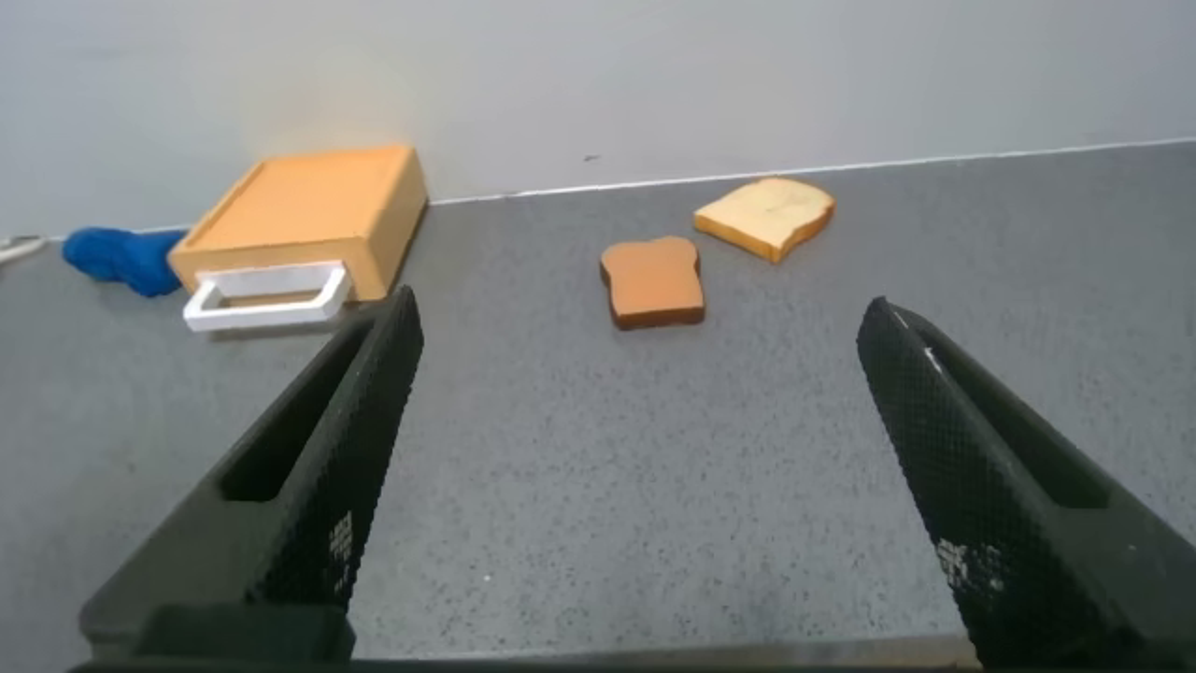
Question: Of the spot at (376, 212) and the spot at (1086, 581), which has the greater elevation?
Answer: spot at (1086, 581)

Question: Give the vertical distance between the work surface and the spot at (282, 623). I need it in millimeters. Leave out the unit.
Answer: 297

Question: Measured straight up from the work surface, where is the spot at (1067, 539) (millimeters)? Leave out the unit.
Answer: 287

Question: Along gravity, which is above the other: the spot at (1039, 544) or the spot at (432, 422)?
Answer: spot at (1039, 544)

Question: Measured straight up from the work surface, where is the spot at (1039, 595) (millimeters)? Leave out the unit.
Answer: 281

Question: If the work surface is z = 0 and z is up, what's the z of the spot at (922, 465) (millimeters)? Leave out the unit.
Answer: 270

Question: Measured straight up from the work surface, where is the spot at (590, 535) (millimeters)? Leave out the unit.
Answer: 0

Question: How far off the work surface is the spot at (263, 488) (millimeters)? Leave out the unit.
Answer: 291

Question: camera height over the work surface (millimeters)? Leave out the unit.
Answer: 356

